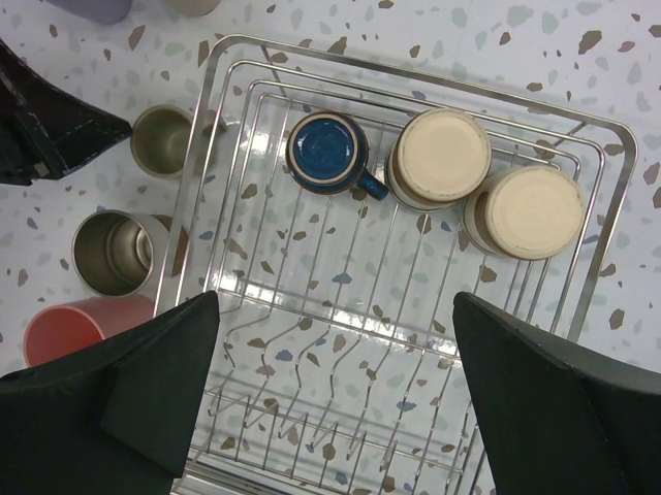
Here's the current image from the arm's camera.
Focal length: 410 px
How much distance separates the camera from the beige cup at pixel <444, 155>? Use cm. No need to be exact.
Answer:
28 cm, roughly.
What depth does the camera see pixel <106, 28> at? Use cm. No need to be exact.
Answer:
Its depth is about 41 cm.
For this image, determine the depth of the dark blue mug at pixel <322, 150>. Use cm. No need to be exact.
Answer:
Estimated at 29 cm.
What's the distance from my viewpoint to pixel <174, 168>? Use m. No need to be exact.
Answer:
Roughly 0.40 m from the viewpoint.
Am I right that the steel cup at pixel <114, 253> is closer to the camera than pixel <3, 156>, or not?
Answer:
No.
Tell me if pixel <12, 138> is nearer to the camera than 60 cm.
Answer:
Yes.
